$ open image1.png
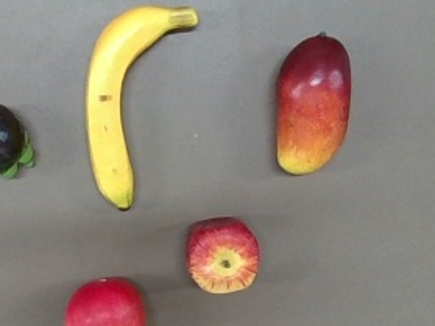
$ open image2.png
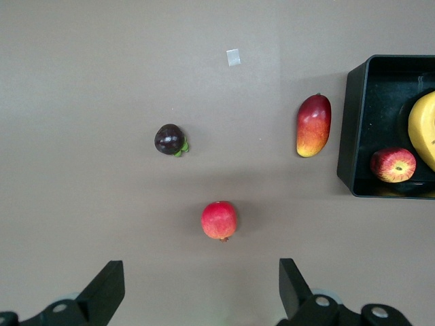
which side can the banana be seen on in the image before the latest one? left
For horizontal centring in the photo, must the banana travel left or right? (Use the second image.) left
